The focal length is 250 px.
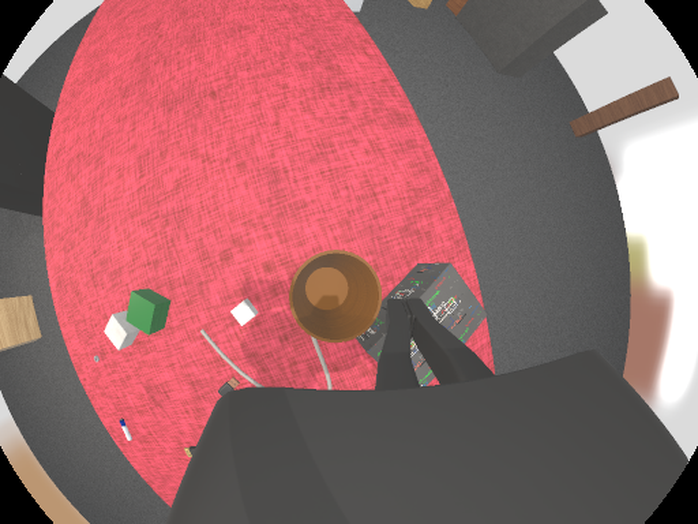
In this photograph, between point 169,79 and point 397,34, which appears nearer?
point 169,79

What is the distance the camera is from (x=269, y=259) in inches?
11.66

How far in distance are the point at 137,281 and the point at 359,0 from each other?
2.17 m

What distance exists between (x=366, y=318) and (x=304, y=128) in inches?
10.41

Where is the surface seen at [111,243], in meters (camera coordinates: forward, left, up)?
(0.246, 0.360, 0.028)

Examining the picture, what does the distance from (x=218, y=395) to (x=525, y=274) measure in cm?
178.7

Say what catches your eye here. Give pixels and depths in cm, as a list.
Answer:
- cup [336, 296]: 30.7 cm
- block [147, 310]: 22.4 cm
- cube [244, 311]: 26.8 cm
- box [442, 304]: 25.0 cm
- plug [228, 386]: 27.1 cm

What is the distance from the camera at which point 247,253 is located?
0.954 feet

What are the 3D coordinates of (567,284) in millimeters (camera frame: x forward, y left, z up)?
(1512, -1881, -193)

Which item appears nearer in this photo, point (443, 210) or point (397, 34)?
point (443, 210)

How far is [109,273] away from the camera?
0.24m

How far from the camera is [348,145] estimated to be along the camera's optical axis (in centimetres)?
31.8

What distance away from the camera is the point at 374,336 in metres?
0.25

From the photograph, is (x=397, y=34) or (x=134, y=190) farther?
(x=397, y=34)

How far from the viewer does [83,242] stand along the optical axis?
0.761 feet

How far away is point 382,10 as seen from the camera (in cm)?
124.1

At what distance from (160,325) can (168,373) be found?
3.12 inches

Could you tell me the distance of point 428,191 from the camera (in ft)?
1.11
